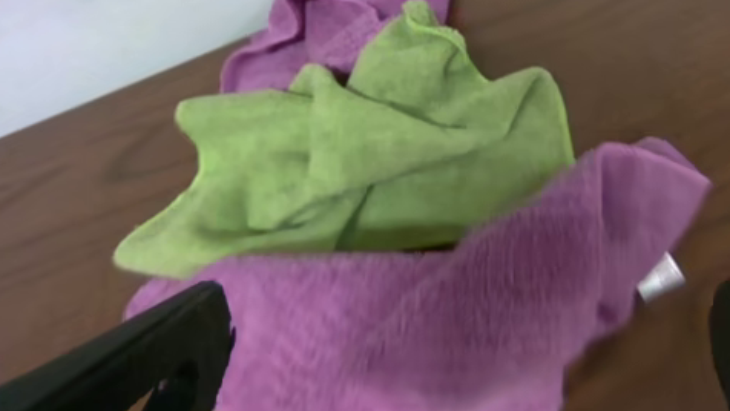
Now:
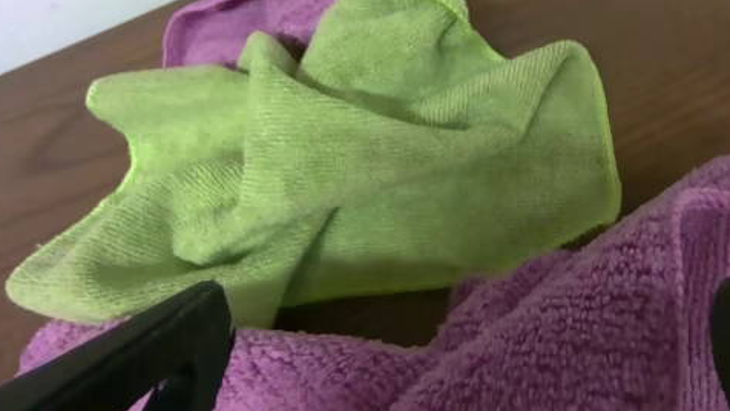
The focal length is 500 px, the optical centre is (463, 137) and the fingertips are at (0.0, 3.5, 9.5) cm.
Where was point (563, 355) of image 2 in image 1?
[520, 255]
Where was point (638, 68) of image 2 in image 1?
[589, 88]
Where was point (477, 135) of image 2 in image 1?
[474, 132]
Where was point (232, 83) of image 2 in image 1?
[288, 101]
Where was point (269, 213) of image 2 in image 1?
[329, 185]
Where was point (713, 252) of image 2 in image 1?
[624, 185]
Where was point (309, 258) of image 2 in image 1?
[350, 225]
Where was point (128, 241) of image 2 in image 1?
[219, 213]
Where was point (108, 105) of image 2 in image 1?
[192, 119]
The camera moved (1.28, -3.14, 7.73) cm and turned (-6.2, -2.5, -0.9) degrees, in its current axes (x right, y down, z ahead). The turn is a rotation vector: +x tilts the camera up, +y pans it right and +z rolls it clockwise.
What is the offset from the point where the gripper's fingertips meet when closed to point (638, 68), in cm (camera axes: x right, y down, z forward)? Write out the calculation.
In image 1: (589, 88)
Lens distortion: small
With the camera's turn undone = (589, 88) rotated by (6.2, 2.5, 0.9) degrees = (616, 34)
Disparity in y = 34 - 68 = -34 px
Pixels from centre = 34 - 137 = -103 px
Depth = (focal length × move down - pixels from centre × move ahead) / disparity = (500 × (-3.14) - (-103) × 7.73) / (-34) = (-1570 - (-796.19)) / (-34) = -773.81 / (-34) = 22.8 cm
Right of the camera = (x - centre x) × depth / focal length = (638 - 463) × 22.8 / 500 = 8.0 cm
Down from the camera = (y - centre y) × depth / focal length = (68 - 137) × 22.8 / 500 = -3.1 cm
Offset = (right, down, depth) - fingertips = (8.0, -3.1, 22.8) - (0.0, 3.5, 9.5) = (8.0, -6.6, 13.3) cm
Between the fingers? no
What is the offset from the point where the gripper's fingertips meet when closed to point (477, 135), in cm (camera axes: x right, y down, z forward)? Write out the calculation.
In image 1: (474, 132)
Lens distortion: small
With the camera's turn undone = (474, 132) rotated by (6.2, 2.5, 0.9) degrees = (497, 78)
Disparity in y = 78 - 135 = -57 px
Pixels from centre = 78 - 137 = -59 px
Depth = (focal length × move down - pixels from centre × move ahead) / disparity = (500 × (-3.14) - (-59) × 7.73) / (-57) = (-1570 - (-456.07)) / (-57) = -1113.93 / (-57) = 19.5 cm
Right of the camera = (x - centre x) × depth / focal length = (477 - 463) × 19.5 / 500 = 0.5 cm
Down from the camera = (y - centre y) × depth / focal length = (135 - 137) × 19.5 / 500 = -0.1 cm
Offset = (right, down, depth) - fingertips = (0.5, -0.1, 19.5) - (0.0, 3.5, 9.5) = (0.5, -3.6, 10.0) cm
Between the fingers? no
